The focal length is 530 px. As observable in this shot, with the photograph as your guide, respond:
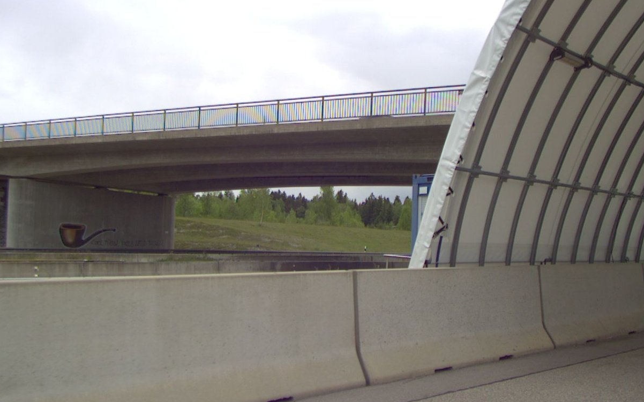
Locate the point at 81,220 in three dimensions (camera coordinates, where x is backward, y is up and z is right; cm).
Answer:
(-4104, -148, -1895)

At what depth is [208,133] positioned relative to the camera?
28633mm

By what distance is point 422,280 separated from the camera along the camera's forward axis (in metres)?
6.20

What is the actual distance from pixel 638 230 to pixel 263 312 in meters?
9.91

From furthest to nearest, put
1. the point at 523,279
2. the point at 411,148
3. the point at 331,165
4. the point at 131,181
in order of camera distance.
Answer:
the point at 131,181 → the point at 331,165 → the point at 411,148 → the point at 523,279

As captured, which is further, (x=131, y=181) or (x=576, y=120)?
(x=131, y=181)

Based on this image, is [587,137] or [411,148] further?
[411,148]

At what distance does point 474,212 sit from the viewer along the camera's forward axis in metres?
7.74

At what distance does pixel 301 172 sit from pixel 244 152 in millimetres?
5231

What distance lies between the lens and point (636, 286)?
31.4 feet

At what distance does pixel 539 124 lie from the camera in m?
7.98

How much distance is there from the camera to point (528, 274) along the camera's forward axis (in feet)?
24.6

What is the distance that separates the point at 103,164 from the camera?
115 feet

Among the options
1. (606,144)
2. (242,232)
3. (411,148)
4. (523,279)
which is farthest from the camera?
(242,232)

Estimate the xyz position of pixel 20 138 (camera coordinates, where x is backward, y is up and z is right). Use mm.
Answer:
(-36063, 4086, -20733)

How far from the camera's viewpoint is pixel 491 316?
6897mm

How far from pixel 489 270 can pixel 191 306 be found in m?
4.17

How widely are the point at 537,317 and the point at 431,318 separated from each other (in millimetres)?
2257

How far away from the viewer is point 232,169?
120ft

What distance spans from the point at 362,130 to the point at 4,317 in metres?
22.4

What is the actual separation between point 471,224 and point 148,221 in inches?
1606

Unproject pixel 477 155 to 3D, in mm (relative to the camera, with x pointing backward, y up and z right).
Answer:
(-7351, 591, 2125)

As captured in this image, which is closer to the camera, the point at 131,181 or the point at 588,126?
the point at 588,126
